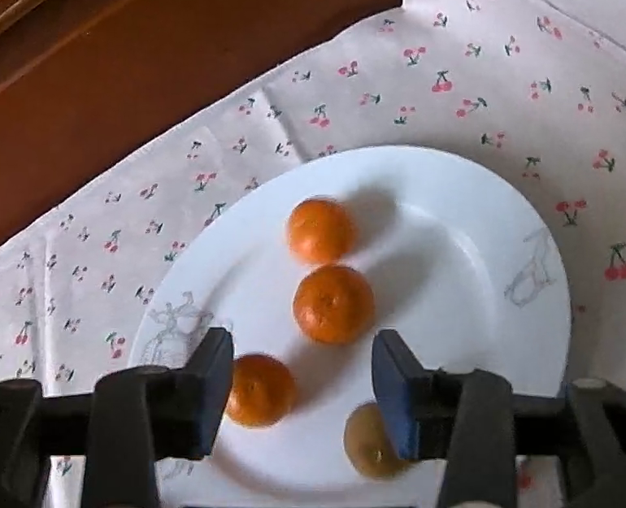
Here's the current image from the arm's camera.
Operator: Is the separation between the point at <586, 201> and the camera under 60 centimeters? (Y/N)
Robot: Y
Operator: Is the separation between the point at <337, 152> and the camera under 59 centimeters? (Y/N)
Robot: Y
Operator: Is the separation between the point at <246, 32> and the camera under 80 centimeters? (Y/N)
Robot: Y
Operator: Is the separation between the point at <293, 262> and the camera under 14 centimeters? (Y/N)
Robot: N
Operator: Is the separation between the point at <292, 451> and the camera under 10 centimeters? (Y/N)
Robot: N
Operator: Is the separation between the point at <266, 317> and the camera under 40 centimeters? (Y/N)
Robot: Y
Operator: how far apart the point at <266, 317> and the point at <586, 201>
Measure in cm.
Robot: approximately 15.6 centimeters
